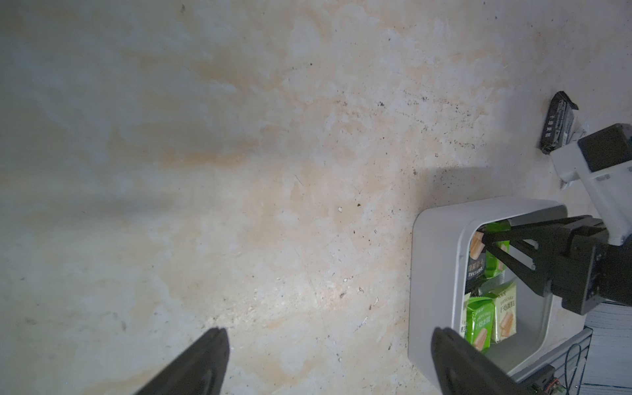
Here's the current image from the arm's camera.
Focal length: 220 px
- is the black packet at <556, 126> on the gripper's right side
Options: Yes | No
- Yes
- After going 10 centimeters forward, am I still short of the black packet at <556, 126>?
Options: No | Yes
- Yes
